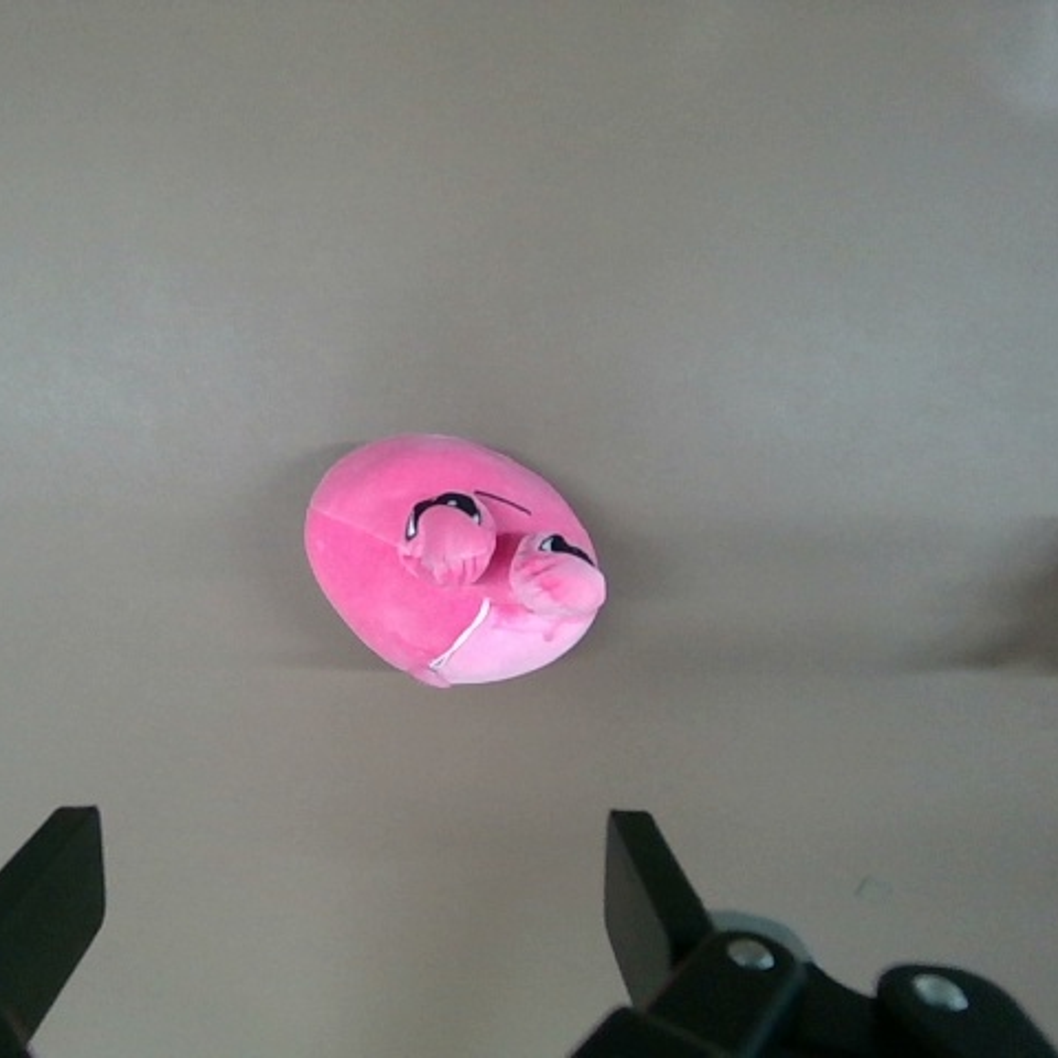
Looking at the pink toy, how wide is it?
Around 5.9 inches.
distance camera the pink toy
Around 16.7 inches.
